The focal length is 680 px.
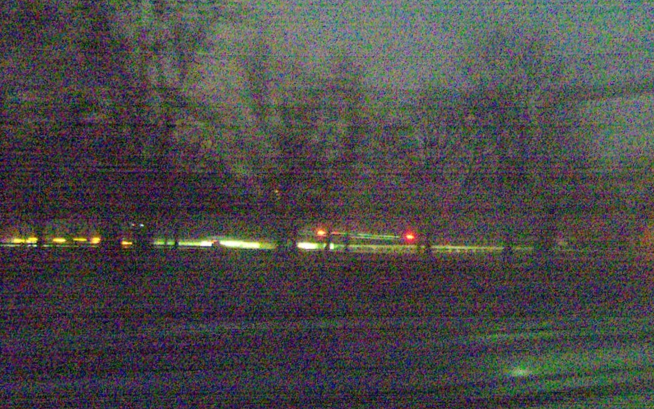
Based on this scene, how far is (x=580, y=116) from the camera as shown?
38431mm

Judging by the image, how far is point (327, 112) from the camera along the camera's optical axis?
1014 inches

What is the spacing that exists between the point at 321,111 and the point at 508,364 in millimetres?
21098

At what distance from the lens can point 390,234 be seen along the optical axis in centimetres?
228

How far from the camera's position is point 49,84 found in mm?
20126

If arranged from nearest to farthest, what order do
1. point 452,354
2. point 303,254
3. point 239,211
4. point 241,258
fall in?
point 452,354 < point 239,211 < point 241,258 < point 303,254

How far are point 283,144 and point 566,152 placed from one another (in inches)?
686

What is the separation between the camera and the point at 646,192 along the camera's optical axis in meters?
68.6

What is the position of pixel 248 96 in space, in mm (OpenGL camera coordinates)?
(-2759, 3665, -24969)

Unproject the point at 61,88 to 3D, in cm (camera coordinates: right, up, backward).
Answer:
(-749, 313, -2041)

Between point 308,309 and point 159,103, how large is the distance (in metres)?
9.77

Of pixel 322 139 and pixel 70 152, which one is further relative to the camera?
pixel 322 139

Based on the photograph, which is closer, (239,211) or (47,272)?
(239,211)

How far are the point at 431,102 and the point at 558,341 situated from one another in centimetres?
114

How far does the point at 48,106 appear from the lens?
1979 centimetres

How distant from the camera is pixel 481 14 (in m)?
2.16

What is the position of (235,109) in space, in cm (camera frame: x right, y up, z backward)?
(-332, 336, -2601)

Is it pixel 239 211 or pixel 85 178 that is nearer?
pixel 85 178

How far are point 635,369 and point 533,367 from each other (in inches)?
24.9

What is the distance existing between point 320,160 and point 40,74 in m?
8.81

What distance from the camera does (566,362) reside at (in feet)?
8.39

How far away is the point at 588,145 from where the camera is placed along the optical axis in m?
39.0

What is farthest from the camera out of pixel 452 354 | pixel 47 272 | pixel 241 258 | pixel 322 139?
pixel 241 258
